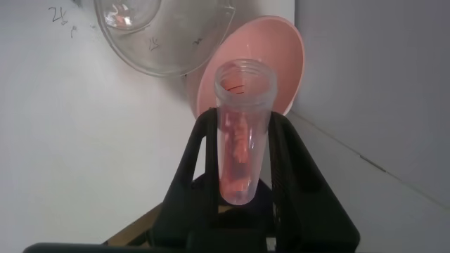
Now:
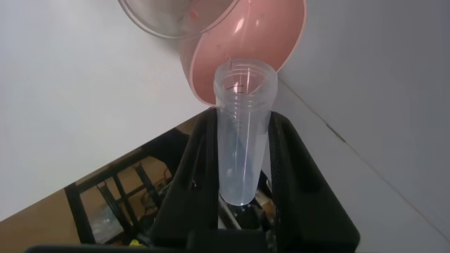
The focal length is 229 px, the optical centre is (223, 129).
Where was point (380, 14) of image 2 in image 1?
[379, 31]
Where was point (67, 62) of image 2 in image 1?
[88, 120]
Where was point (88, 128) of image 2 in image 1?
[110, 183]
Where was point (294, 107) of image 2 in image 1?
[318, 141]
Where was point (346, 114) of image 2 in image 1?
[376, 138]
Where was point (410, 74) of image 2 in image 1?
[432, 81]
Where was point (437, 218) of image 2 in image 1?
out of view
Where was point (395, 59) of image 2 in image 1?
[410, 69]
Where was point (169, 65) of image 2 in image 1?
[182, 113]
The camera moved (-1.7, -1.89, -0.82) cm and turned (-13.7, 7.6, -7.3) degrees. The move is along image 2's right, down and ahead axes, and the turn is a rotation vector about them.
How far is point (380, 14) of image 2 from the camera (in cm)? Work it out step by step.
Same point in image 1: (379, 31)
Lens distortion: small
Corrected for the turn = (379, 31) rotated by (13.7, -7.6, 7.3) degrees = (369, -9)
Shift in y = -9 - 14 = -23 px
Pixels from centre = -9 - 129 = -138 px
Depth = (focal length · move down - pixels from centre · move ahead) / shift = (229 · (-1.89) - (-138) · (-0.82)) / (-23) = (-432.81 - 113.16) / (-23) = -545.97 / (-23) = 23.7 cm
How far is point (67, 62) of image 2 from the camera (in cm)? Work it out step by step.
Same point in image 1: (88, 120)
Lens distortion: small
Corrected for the turn = (88, 120) rotated by (13.7, -7.6, 7.3) degrees = (41, 38)
Shift in x = 41 - 67 = -26 px
Pixels from centre = 41 - 223 = -182 px
Depth = (focal length · move right - pixels from centre · move ahead) / shift = (229 · (-1.7) - (-182) · (-0.82)) / (-26) = (-389.3 - 149.24) / (-26) = -538.54 / (-26) = 20.7 cm
